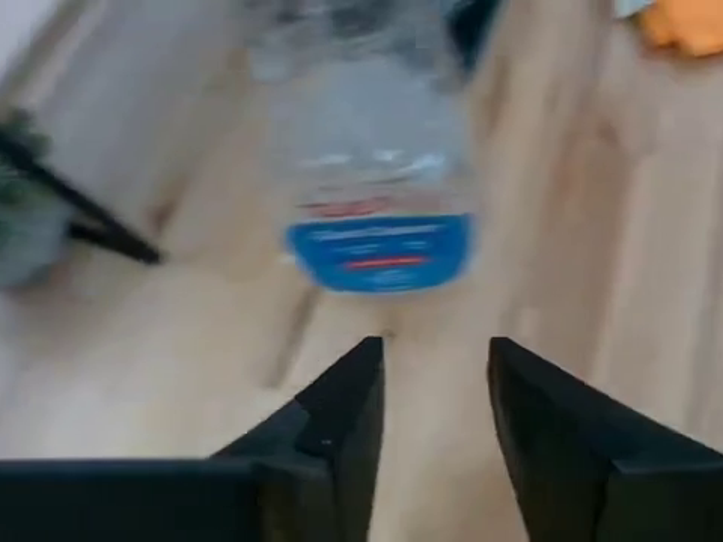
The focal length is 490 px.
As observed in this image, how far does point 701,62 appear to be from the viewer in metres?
0.327

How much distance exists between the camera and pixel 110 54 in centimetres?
45.3

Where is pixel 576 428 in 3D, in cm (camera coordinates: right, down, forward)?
(2.9, 2.2, 6.4)

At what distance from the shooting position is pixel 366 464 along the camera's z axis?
8.1 cm

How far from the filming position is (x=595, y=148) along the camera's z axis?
32.1 centimetres

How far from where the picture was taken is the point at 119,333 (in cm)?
34.3

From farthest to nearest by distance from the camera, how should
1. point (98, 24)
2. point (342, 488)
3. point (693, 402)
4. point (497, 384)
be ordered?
point (98, 24) > point (693, 402) > point (497, 384) > point (342, 488)

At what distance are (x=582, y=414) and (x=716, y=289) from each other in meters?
0.272

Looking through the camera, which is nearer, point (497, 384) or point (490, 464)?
point (497, 384)

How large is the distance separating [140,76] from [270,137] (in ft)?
0.486

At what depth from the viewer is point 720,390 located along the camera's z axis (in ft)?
0.829

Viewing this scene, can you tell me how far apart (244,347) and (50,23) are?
390 millimetres

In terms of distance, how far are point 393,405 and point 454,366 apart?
43 millimetres

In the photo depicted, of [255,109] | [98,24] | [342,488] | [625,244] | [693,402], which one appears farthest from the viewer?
[98,24]

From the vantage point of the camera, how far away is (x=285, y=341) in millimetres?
317

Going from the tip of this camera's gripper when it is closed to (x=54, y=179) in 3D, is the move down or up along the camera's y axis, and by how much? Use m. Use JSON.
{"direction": "up", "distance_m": 0.066}

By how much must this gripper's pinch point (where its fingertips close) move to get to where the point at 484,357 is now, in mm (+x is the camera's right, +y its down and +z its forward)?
(56, 32, 178)

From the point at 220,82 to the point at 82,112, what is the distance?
125mm

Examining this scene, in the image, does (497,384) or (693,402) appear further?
(693,402)

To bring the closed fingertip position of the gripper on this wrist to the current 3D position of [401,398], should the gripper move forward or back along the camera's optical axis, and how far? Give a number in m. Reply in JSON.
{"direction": "forward", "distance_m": 0.180}

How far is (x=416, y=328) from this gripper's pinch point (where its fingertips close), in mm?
195

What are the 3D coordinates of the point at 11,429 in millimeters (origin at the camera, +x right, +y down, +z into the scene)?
(-229, 105, 333)

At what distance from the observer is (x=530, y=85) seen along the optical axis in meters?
0.350

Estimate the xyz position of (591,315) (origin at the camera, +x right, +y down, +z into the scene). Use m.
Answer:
(0.138, 0.027, 0.282)

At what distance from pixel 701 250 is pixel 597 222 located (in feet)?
0.206

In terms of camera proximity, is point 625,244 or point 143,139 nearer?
point 625,244

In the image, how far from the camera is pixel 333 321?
315mm
